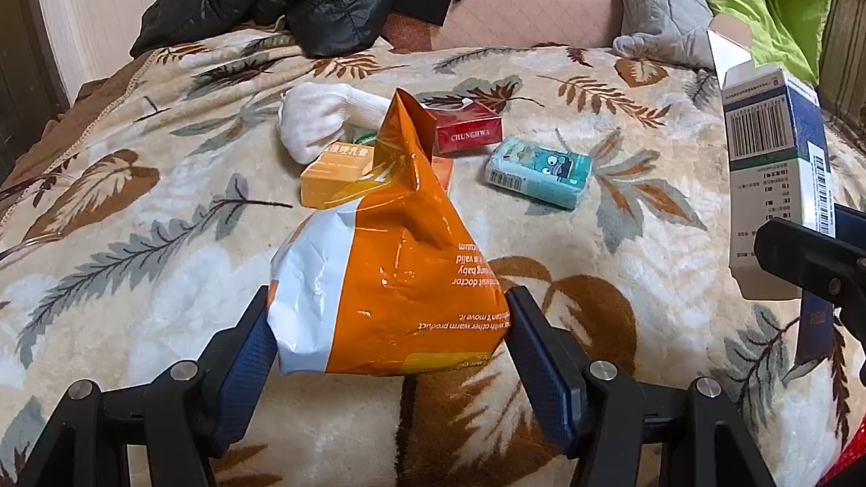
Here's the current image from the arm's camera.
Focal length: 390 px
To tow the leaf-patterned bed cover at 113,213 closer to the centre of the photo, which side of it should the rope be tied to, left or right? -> right
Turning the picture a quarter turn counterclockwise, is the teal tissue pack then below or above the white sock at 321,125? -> above
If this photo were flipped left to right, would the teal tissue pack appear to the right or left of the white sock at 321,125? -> left
